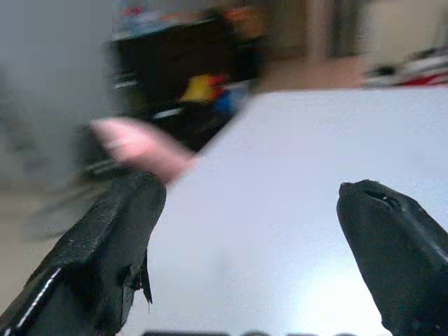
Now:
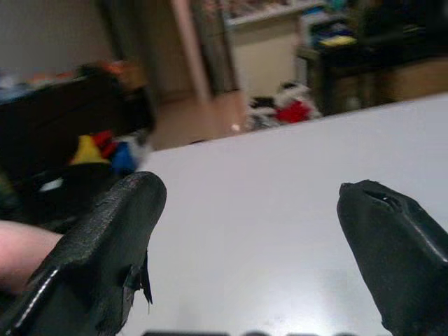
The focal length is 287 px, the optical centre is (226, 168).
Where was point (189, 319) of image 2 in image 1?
[243, 201]
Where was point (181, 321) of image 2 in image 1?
[238, 201]
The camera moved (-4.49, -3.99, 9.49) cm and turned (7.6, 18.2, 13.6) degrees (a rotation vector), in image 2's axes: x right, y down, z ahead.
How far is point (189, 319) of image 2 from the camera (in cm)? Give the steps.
Match in image 1: (243, 201)
Lens distortion: small
Without the rotation = (243, 201) rotated by (-7.6, -18.2, -13.6) degrees = (163, 248)
Shift in y = 248 - 319 = -71 px
Pixels from centre = 248 - 168 = 80 px
Depth = (focal length * move down - pixels from centre * move ahead) / shift = (287 * (-3.99) - 80 * 9.49) / (-71) = (-1145.13 - 759.2) / (-71) = -1904.33 / (-71) = 26.8 cm
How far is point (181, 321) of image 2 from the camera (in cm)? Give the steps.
Match in image 1: (238, 201)
Lens distortion: small
Without the rotation = (238, 201) rotated by (-7.6, -18.2, -13.6) degrees = (157, 249)
Shift in y = 249 - 321 = -72 px
Pixels from centre = 249 - 168 = 81 px
Depth = (focal length * move down - pixels from centre * move ahead) / shift = (287 * (-3.99) - 81 * 9.49) / (-72) = (-1145.13 - 768.69) / (-72) = -1913.82 / (-72) = 26.6 cm
